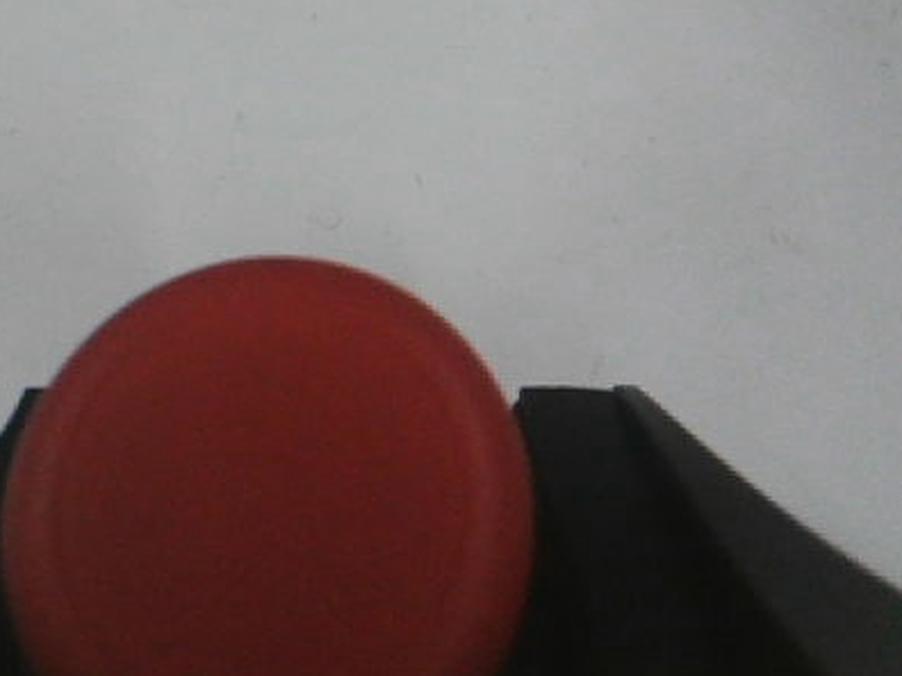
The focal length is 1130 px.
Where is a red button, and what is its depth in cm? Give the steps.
Pixel: (267, 522)
Edges: (5, 506), (531, 506)
Apparent size = 531 - 5 = 526 px
Physical size ~ 3.9 cm
Distance = focal length * physical size / apparent size = 1130 * 3.9 / 526 = 8.4 cm
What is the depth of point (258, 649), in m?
0.077
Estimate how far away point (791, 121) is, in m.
0.173
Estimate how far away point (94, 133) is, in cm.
17.5
